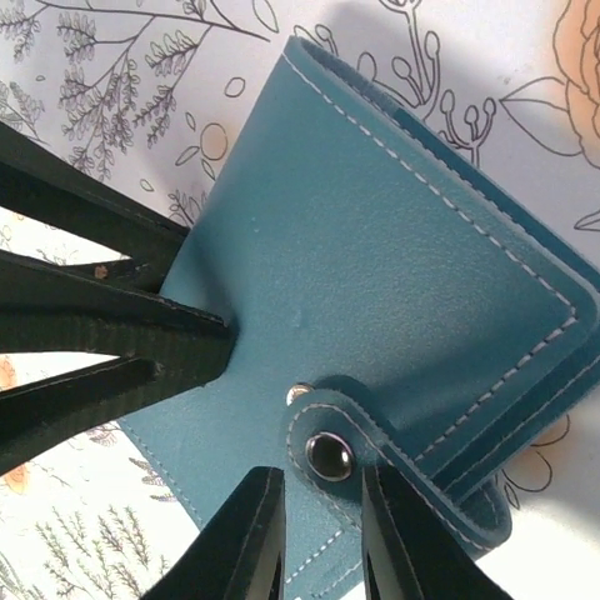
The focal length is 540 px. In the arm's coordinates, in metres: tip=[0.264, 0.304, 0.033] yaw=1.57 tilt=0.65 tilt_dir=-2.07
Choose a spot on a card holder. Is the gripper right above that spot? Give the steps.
Card holder: pixel (400, 294)
Where the gripper would land: (341, 488)
Gap right in the image ~ 0.010 m
Gap up in the image ~ 0.036 m
Image right, in the arm's axes = (cos(yaw), sin(yaw)) = (cos(1.57), sin(1.57)) = (0.001, 1.000)
Image up, in the arm's axes = (-sin(yaw), cos(yaw)) = (-1.000, 0.001)
Move = gap right * image right + gap up * image up = 0.010 * (0.001, 1.000) + 0.036 * (-1.000, 0.001) = (-0.036, 0.010) m
Goal = tip + move = (0.264, 0.304) + (-0.036, 0.010) = (0.228, 0.314) m
Distance to move = sqrt((-0.036)**2 + 0.010**2) = 0.037 m
Lined up (within 0.02 m)? 0.037 >= 0.02, so no
